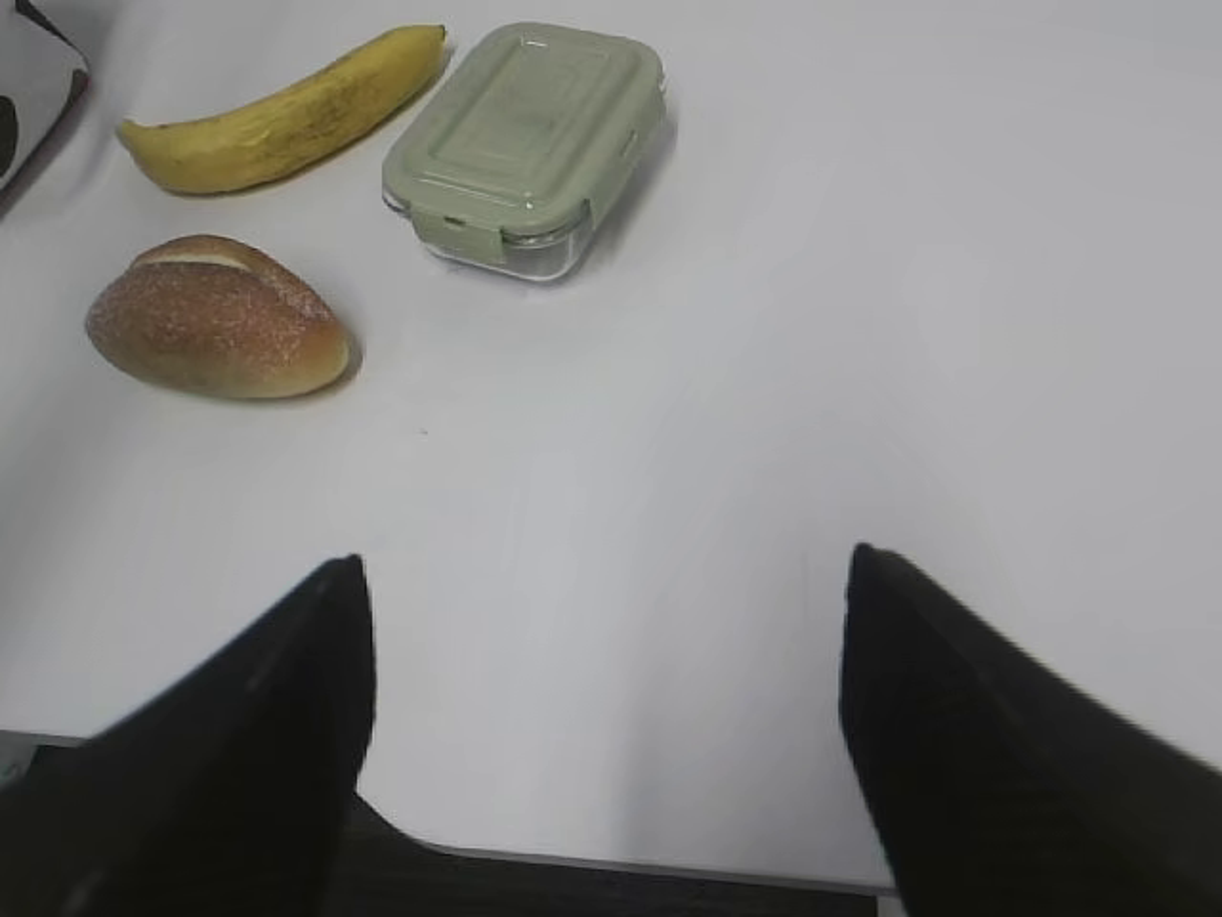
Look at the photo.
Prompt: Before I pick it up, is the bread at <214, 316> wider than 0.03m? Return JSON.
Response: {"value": true}

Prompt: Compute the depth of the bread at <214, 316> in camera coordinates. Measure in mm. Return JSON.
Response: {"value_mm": 386}

